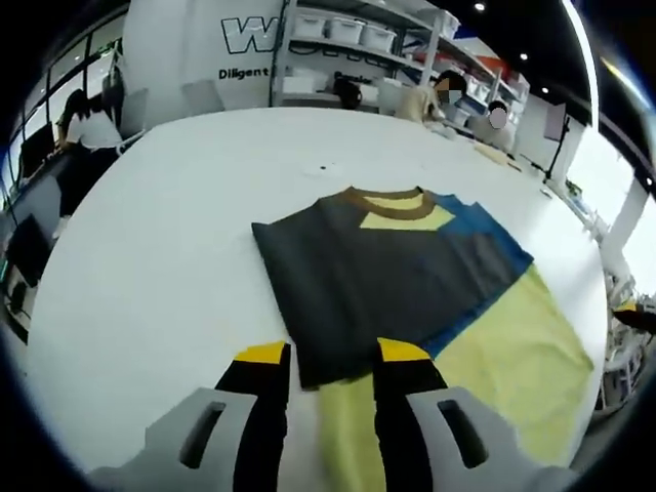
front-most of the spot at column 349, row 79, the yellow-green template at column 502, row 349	yellow-green template at column 502, row 349
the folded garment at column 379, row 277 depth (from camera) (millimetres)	176
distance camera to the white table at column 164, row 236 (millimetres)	177
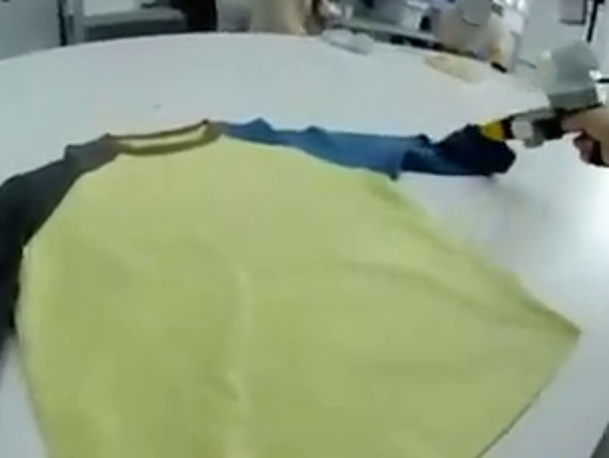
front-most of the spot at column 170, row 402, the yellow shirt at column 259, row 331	spot at column 170, row 402
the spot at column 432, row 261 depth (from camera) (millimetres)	340
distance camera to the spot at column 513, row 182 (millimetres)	551
